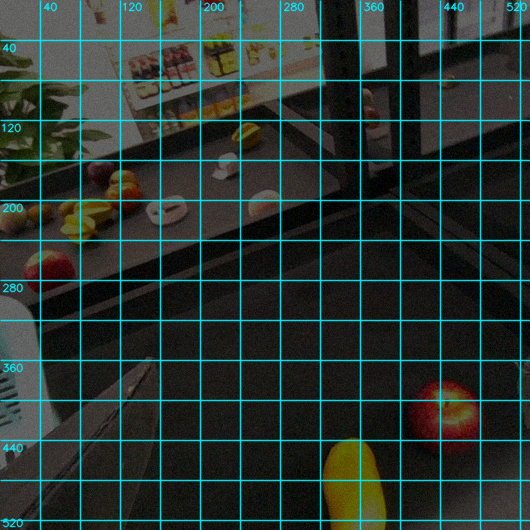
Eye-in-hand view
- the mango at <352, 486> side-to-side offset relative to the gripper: Right by 2.1 in
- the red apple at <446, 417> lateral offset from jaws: Right by 6.1 in
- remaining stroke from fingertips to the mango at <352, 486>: 7.9 in
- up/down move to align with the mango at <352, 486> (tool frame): Down by 13.6 in
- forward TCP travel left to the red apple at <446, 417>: 9.9 in
